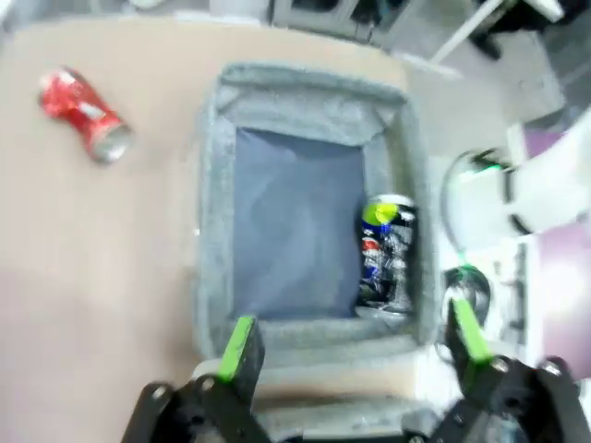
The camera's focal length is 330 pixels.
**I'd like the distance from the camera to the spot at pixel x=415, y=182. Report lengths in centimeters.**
34.0 centimeters

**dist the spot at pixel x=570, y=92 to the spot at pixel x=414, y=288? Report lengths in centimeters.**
266.3 centimeters

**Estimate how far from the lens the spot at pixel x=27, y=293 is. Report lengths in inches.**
10.5 inches

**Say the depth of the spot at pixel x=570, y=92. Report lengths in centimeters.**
176.8 centimeters

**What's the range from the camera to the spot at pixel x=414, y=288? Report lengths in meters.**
0.332 meters

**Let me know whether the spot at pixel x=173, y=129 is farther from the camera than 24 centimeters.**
yes

